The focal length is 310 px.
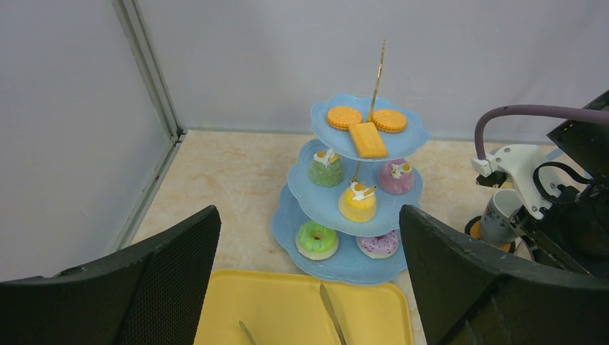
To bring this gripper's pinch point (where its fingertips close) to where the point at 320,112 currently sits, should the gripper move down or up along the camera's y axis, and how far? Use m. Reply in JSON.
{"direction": "up", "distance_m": 0.101}

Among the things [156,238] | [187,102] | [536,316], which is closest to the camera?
[536,316]

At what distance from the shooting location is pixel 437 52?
61.7cm

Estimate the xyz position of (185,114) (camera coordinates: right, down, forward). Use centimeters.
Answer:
(-29.7, -13.9, 74.2)

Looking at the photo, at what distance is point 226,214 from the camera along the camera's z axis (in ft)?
1.85

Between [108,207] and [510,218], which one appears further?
[108,207]

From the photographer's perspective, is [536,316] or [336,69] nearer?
[536,316]

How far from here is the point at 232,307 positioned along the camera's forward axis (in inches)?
17.54

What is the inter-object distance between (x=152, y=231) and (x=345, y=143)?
380mm

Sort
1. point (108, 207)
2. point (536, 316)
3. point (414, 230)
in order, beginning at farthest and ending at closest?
point (108, 207), point (414, 230), point (536, 316)

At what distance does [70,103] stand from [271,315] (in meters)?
0.43

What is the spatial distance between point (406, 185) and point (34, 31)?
546mm

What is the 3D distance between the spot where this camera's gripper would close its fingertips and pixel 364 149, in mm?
232

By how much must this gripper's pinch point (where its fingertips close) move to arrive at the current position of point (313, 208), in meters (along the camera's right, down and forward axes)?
(0.005, 0.031, 0.285)

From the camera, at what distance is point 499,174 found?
1.035 ft

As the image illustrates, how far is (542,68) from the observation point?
2.063 feet

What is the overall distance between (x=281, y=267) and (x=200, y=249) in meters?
0.39

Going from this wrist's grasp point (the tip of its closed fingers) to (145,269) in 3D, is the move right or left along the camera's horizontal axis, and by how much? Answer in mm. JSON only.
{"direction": "left", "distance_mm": 43}

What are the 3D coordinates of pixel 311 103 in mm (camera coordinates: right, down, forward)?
(4, -158, 708)

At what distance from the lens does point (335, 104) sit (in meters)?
0.44

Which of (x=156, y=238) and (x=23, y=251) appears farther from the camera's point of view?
(x=23, y=251)

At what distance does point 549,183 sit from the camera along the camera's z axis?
0.30m

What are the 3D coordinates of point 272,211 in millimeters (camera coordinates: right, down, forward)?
(-68, 72, 572)

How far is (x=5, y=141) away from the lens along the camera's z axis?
36.9 centimetres

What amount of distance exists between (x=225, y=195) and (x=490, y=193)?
52.0 cm

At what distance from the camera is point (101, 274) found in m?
0.07

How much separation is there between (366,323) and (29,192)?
48.4 cm
